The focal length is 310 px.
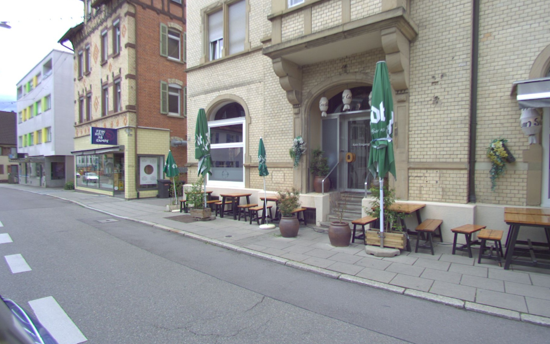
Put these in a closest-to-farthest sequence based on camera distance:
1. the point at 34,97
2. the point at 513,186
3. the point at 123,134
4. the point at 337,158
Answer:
the point at 513,186 < the point at 337,158 < the point at 123,134 < the point at 34,97

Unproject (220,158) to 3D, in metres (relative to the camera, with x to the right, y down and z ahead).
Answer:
(-2.41, -0.58, 13.65)

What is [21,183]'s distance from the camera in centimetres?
4023

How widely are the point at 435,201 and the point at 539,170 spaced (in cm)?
189

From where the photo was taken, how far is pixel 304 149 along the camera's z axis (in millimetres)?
8553

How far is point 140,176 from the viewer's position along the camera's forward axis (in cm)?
1747

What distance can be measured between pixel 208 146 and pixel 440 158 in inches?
253

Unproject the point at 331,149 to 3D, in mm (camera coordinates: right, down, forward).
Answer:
(1671, -647, 9064)

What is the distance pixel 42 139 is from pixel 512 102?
38202 millimetres

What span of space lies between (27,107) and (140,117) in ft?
96.4

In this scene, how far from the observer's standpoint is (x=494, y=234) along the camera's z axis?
623 cm

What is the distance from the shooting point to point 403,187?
6.99 m

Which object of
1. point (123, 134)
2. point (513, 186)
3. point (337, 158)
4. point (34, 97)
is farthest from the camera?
point (34, 97)

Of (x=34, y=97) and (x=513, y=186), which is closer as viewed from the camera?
(x=513, y=186)

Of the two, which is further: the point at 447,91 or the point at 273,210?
the point at 273,210

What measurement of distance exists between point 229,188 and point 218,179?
0.88 m

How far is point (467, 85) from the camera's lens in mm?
6308

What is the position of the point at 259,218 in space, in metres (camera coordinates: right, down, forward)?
(-0.48, 1.41, 9.66)

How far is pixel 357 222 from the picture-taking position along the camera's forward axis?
25.7ft

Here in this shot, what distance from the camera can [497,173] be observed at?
20.6 ft

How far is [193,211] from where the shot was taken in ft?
36.6

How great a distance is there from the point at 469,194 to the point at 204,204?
22.9 ft

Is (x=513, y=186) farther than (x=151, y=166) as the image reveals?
No
